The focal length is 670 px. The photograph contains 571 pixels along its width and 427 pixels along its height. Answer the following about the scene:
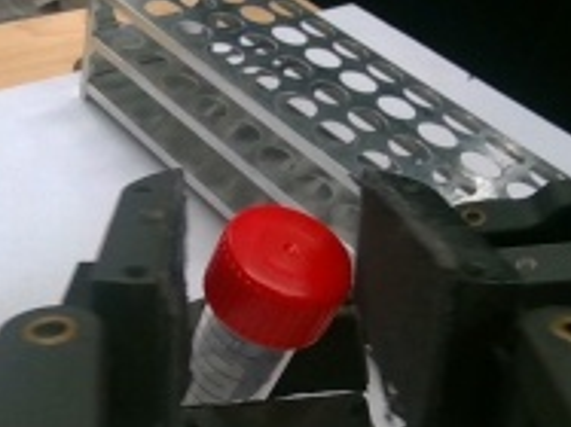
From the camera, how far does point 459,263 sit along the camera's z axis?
78mm

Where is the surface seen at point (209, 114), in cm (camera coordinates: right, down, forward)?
(-3.8, -4.8, 32.0)

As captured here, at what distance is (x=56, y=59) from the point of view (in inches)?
17.16

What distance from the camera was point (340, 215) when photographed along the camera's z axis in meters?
0.286

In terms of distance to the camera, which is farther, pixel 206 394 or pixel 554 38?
pixel 554 38

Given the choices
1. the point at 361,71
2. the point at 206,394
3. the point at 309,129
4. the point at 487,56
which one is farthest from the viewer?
the point at 487,56

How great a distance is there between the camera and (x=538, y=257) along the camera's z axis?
0.130 metres

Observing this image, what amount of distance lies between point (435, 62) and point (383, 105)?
0.838 feet

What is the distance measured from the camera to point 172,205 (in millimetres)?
94

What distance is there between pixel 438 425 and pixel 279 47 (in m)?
0.272

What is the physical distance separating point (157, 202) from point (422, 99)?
0.840ft

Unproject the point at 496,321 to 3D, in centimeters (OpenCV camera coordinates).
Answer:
(2.3, 1.2, 7.7)

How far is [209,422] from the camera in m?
0.110

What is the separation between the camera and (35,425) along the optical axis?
2.12 inches

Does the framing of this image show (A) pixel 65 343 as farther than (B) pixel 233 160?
No

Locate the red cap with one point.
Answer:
(279, 276)

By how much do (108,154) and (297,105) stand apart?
0.371 ft

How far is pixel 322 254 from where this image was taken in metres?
0.102
